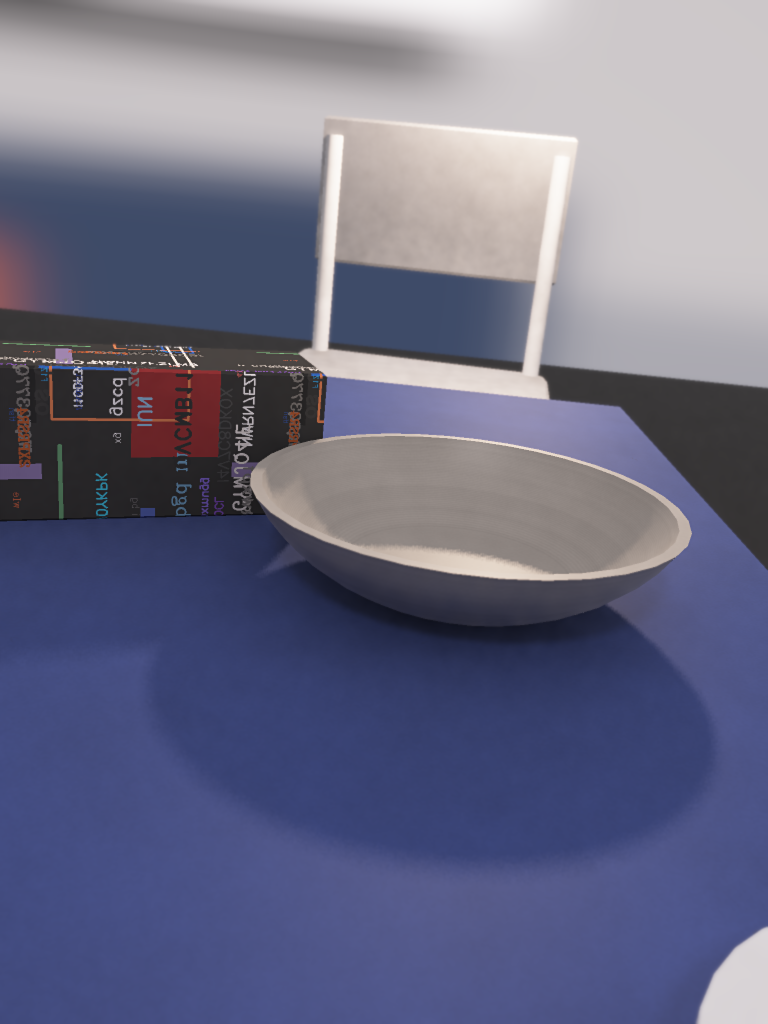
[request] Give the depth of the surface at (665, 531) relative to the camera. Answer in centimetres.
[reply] about 23.8 cm
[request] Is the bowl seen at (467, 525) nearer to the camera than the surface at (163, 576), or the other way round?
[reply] the surface at (163, 576)
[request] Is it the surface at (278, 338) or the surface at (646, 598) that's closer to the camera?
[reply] the surface at (646, 598)
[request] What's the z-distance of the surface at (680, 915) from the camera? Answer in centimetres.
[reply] about 13.8 cm
